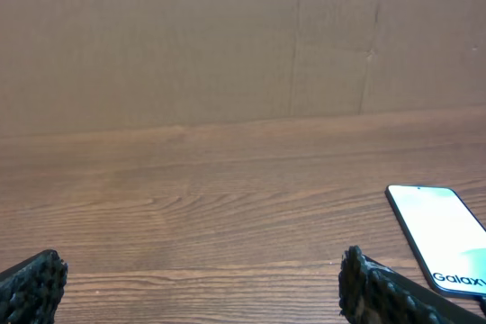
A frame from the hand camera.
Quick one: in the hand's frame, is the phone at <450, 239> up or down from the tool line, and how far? Down by 12.3 centimeters.
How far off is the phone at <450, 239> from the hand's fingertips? Approx. 31.2 centimeters.
